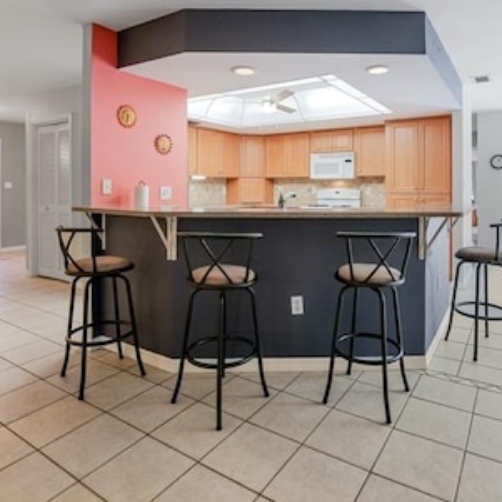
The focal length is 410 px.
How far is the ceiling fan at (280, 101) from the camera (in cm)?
436.7
